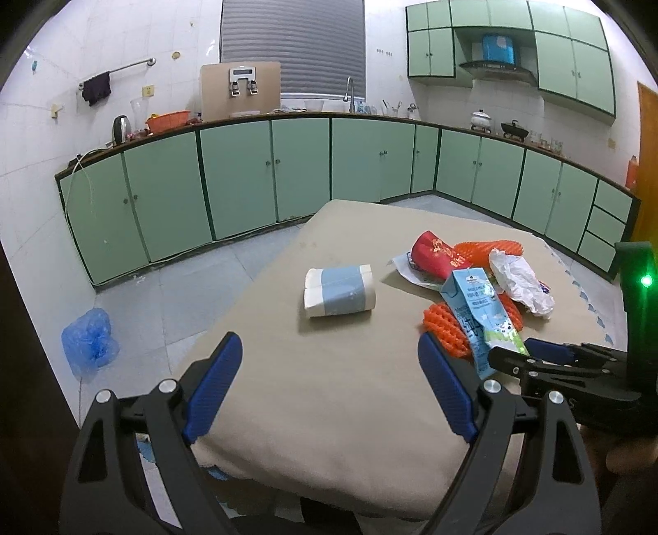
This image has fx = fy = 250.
Question: What is the distance between pixel (x=323, y=341) and pixel (x=175, y=363), measured point to point in m? Just the number.
Answer: 0.82

Question: Distance of pixel (x=175, y=363) from the lens in m? Just the number.
Answer: 0.77

Question: How far off is pixel (x=323, y=355) from whoever took this picture in m? Just the number.
Answer: 0.24

